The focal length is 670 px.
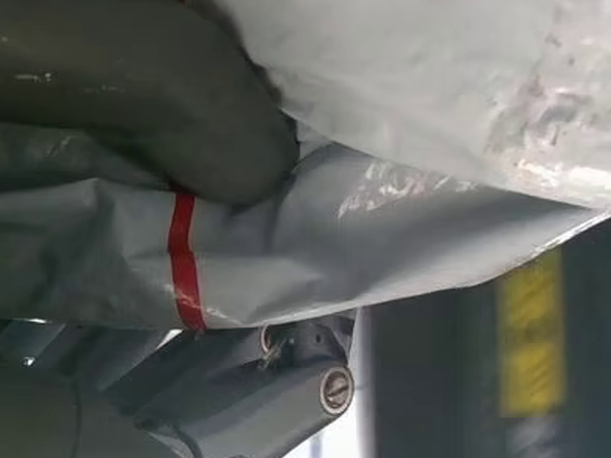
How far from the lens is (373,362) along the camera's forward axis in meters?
0.259

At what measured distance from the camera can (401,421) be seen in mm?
255

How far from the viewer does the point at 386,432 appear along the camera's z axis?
0.834 feet

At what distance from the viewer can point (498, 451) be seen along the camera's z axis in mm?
252

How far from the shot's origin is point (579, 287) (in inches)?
10.35

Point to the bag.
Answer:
(566,44)
